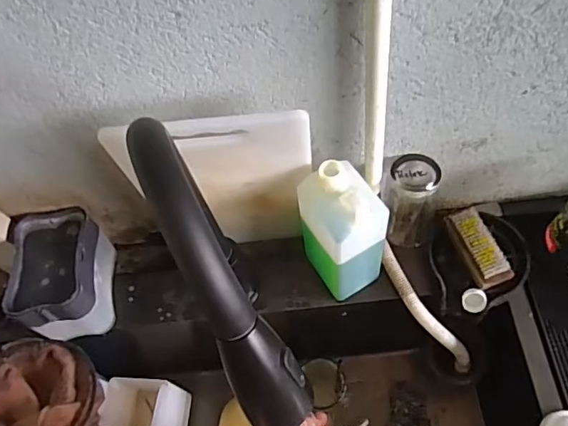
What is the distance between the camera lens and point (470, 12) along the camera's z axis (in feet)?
1.426

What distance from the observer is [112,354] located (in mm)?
819

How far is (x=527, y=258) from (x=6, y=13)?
2.022 feet

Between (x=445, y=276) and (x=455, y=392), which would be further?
(x=455, y=392)

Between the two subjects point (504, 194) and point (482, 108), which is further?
point (504, 194)

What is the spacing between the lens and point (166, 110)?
518 mm

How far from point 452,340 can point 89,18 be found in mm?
555

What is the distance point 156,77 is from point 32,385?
0.438m

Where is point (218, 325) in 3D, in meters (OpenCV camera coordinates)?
(-0.040, 0.070, 0.316)

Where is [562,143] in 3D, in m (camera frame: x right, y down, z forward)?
(0.349, -0.087, 0.610)

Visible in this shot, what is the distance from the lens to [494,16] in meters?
0.440

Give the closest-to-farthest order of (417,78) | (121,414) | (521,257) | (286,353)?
(286,353)
(417,78)
(521,257)
(121,414)

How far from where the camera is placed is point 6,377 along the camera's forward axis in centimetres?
66.2

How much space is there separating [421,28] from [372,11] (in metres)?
0.072

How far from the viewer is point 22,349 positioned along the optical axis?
0.661 metres

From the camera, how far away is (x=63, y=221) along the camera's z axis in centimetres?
66.3

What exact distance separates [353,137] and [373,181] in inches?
2.22

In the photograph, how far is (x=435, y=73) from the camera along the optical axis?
1.631 feet

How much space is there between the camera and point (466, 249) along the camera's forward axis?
63.6 centimetres

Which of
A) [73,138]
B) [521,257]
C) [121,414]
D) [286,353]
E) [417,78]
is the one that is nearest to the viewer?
[286,353]

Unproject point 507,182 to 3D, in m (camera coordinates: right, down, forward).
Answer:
(0.310, -0.043, 0.678)

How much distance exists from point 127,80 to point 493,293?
48.7cm

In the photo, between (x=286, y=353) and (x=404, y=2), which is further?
(x=404, y=2)
